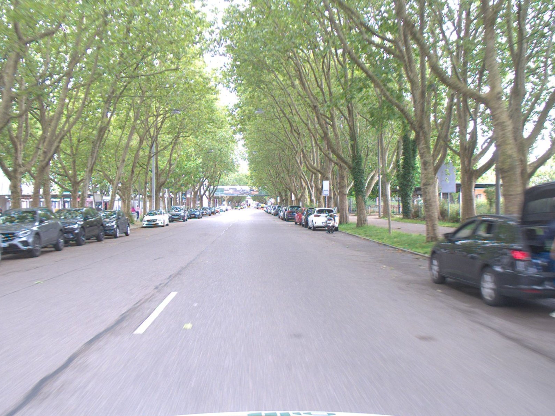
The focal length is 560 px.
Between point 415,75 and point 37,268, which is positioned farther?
point 415,75

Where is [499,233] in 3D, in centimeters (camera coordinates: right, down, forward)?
(376, 41, 960)

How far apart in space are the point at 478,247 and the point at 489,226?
635 mm

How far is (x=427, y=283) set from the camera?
38.3 feet

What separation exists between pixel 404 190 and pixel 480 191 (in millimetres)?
14061

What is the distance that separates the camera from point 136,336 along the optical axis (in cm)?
657

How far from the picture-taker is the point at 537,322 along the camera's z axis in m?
7.82

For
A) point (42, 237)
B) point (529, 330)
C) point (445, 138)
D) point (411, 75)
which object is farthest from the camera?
point (445, 138)

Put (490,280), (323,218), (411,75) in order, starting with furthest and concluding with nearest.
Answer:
(323,218) → (411,75) → (490,280)

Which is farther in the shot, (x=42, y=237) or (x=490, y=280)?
(x=42, y=237)

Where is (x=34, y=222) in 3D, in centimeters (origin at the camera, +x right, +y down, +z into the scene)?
(-839, 49, 1910)

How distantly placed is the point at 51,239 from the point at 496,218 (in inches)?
622

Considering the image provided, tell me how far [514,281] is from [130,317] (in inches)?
224

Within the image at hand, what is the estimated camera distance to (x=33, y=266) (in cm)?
1517

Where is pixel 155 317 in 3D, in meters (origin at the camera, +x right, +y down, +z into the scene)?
(-1.69, 1.43, 7.69)

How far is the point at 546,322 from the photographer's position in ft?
25.8

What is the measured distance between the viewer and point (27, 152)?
1984 inches

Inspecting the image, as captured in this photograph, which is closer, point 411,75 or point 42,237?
point 42,237

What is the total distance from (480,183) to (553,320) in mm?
30049

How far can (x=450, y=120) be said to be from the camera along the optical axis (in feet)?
175

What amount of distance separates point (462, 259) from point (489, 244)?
100cm

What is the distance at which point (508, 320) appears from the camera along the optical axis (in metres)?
7.93

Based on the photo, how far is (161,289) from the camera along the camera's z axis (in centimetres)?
1014
